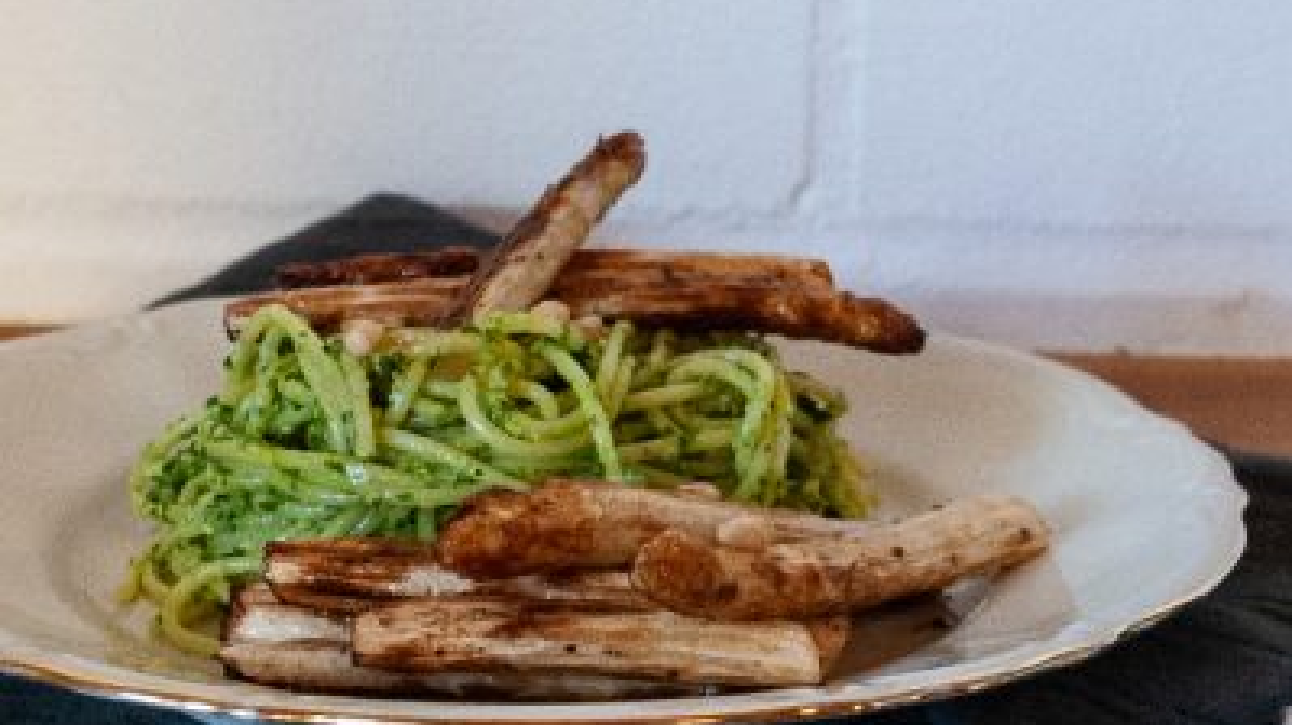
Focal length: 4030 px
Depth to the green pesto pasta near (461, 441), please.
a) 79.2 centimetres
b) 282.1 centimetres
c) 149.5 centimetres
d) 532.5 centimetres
a) 79.2 centimetres

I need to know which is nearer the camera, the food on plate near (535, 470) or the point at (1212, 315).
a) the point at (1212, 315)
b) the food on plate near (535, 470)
b) the food on plate near (535, 470)

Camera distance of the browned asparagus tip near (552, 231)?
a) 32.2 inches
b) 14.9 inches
a) 32.2 inches

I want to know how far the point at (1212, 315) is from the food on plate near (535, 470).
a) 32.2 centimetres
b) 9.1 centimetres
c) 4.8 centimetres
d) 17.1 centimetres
a) 32.2 centimetres

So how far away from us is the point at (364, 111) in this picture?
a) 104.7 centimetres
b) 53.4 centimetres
a) 104.7 centimetres

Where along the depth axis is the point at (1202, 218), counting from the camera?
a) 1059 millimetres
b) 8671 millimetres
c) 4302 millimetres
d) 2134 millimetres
a) 1059 millimetres

